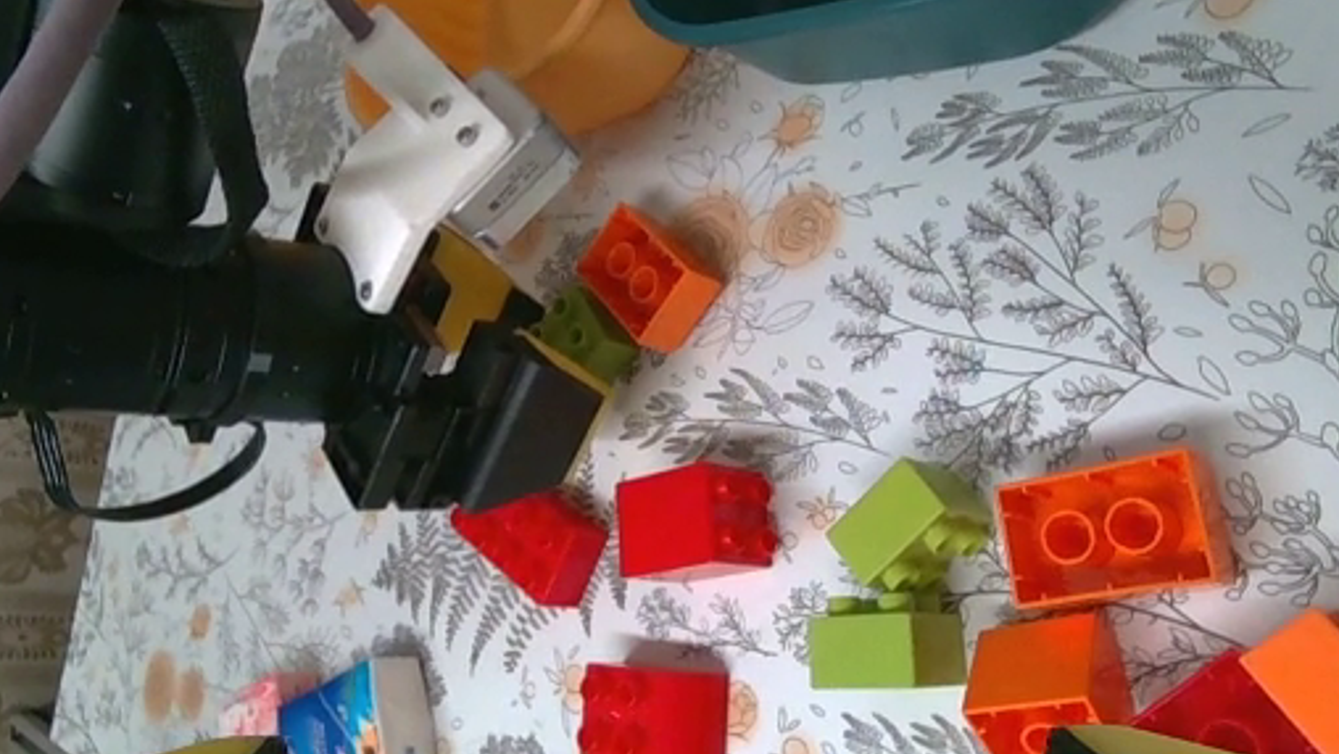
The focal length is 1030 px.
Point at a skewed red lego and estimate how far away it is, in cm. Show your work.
Pixel: (536, 539)
Opposite edges: (503, 571), (566, 496)
Span in the image = sqrt((566 - 503)^2 + (571 - 496)^2) = 98 px
Actual span: about 3.6 cm
Distance from the camera = focal length * actual span / span in the image = 1030 * 3.6 / 98 = 37.8 cm
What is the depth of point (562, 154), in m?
0.31
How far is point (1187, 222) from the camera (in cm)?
26.8
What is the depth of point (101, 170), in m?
0.23
